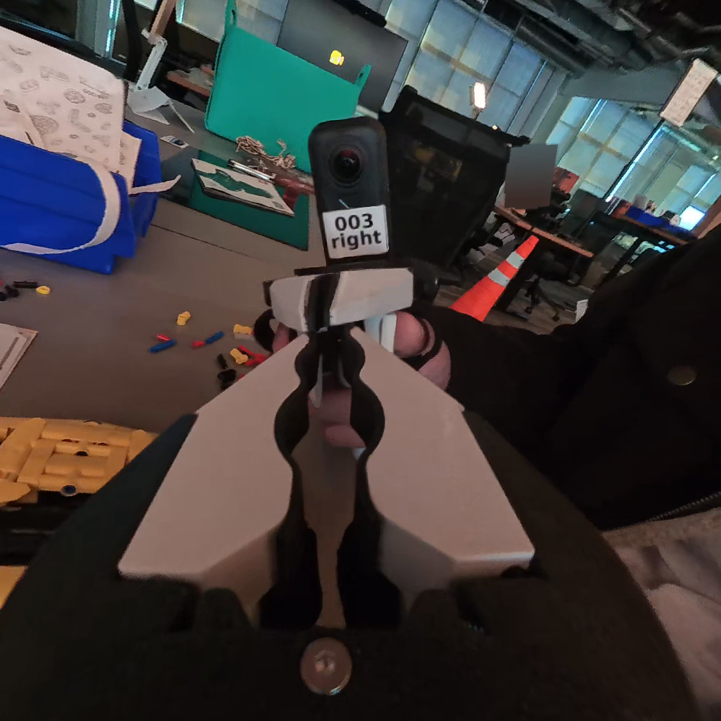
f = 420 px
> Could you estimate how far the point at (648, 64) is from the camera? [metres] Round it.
5.30 m
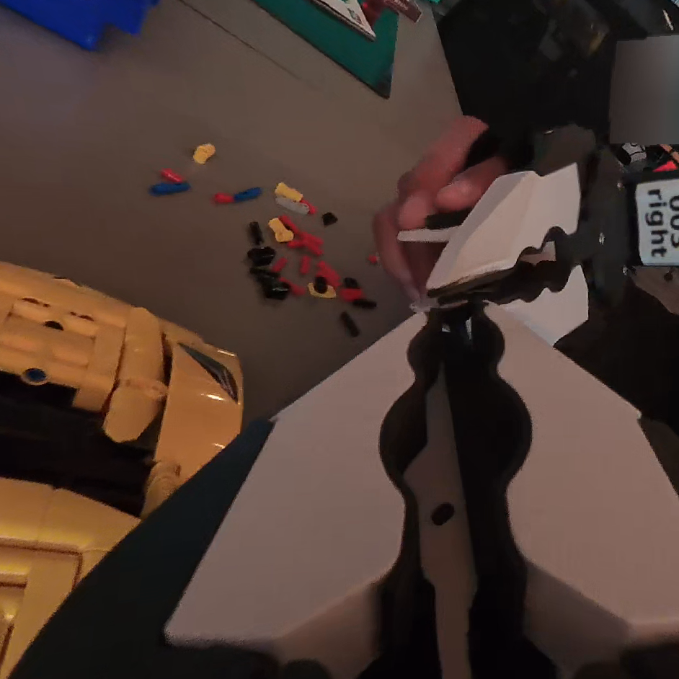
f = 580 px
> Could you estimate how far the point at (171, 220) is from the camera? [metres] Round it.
0.34 m
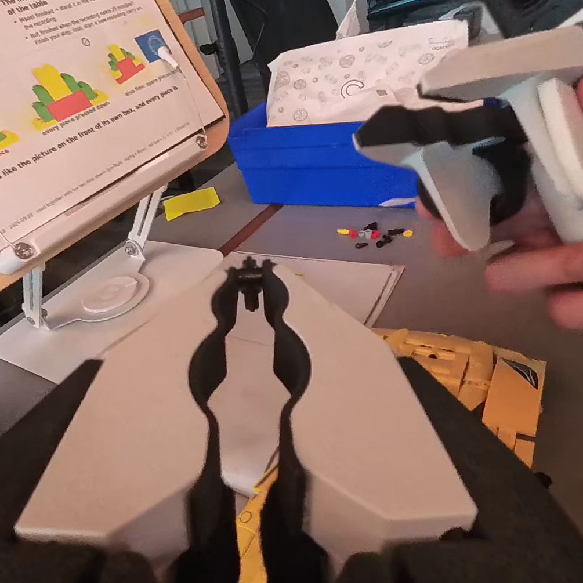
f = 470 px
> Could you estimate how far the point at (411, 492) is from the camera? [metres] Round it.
0.07 m
